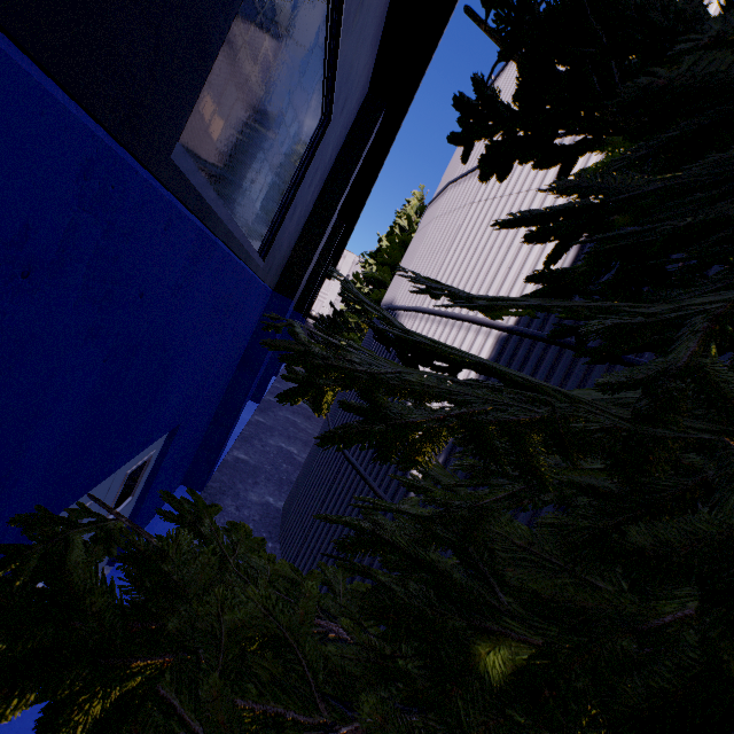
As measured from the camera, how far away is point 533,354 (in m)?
4.73

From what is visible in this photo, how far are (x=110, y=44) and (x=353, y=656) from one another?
245 centimetres

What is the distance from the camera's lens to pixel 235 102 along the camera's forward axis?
2.81 meters

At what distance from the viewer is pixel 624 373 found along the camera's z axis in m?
1.73

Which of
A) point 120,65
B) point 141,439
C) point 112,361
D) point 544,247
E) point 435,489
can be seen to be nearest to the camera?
point 120,65

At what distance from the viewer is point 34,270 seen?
1516 mm

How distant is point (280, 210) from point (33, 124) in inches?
192

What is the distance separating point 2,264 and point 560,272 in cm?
319

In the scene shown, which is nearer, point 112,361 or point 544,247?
point 112,361

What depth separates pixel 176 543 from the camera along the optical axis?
151 cm

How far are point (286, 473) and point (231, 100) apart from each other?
11.0 m

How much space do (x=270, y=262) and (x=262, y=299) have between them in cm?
128

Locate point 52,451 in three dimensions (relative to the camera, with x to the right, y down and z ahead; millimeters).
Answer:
(-1985, 532, 2314)

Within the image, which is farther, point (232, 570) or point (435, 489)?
point (435, 489)

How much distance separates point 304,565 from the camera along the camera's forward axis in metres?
6.81

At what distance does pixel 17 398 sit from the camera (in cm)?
178

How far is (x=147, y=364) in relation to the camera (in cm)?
317

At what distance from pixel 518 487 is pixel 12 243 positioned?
2.74 metres

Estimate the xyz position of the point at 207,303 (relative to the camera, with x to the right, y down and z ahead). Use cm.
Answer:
(-175, -70, 402)

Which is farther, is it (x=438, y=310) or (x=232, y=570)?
(x=438, y=310)

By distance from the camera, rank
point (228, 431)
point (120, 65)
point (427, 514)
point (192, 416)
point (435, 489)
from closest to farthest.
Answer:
point (120, 65) < point (427, 514) < point (435, 489) < point (192, 416) < point (228, 431)

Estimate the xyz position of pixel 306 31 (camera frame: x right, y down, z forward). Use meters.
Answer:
(-0.58, -3.22, 3.53)

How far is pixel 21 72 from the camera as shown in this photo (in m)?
1.12
